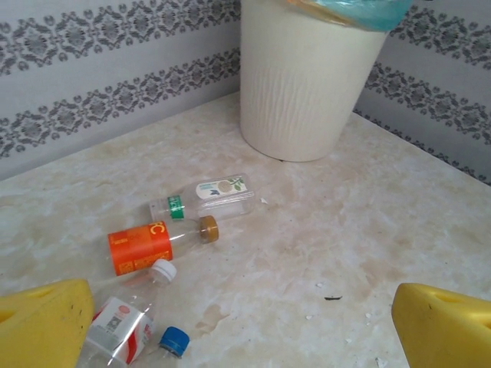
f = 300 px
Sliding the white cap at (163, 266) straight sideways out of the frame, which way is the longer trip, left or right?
right
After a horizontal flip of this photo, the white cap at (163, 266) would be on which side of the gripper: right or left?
right
